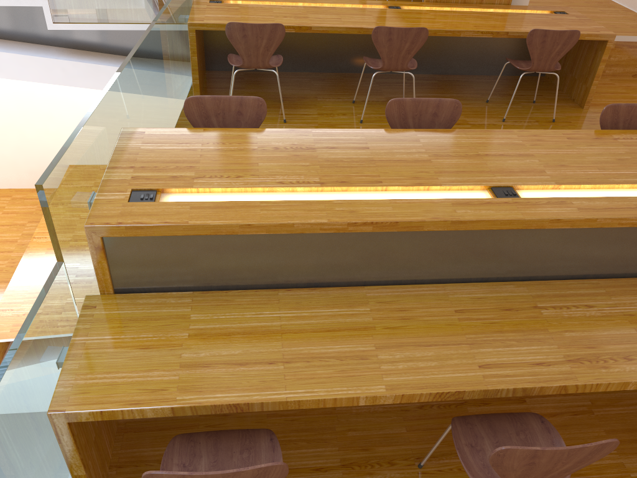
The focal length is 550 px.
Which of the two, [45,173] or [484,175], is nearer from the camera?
[45,173]

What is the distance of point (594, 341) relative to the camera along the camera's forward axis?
2.02 metres

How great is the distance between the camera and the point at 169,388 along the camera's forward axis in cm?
175

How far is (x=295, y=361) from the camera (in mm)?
1863

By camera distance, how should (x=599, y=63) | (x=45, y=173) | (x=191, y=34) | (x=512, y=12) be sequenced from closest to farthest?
(x=45, y=173) < (x=191, y=34) < (x=599, y=63) < (x=512, y=12)

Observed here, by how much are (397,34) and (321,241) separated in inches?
87.2

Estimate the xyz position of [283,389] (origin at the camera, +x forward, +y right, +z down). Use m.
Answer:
(1.77, -0.11, 0.48)

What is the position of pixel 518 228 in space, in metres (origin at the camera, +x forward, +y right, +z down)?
(2.10, 0.76, -0.04)

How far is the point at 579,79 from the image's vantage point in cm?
458

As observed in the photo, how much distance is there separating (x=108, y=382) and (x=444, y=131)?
72.2 inches

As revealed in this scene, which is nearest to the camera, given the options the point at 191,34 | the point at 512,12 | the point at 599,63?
the point at 191,34

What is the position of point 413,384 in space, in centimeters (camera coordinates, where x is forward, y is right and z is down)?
(181, 31, 48)

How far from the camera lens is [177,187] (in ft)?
6.93

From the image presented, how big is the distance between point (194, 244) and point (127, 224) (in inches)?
9.4

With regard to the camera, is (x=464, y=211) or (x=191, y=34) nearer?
(x=464, y=211)

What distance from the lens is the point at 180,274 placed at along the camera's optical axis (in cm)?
207

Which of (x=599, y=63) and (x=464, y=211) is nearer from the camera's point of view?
(x=464, y=211)

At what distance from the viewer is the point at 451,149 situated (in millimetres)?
2499

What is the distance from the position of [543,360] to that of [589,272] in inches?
23.0

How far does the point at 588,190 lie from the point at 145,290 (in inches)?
72.9

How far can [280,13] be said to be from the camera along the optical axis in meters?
4.10

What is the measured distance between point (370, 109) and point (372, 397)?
293cm

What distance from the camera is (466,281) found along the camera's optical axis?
2258 millimetres
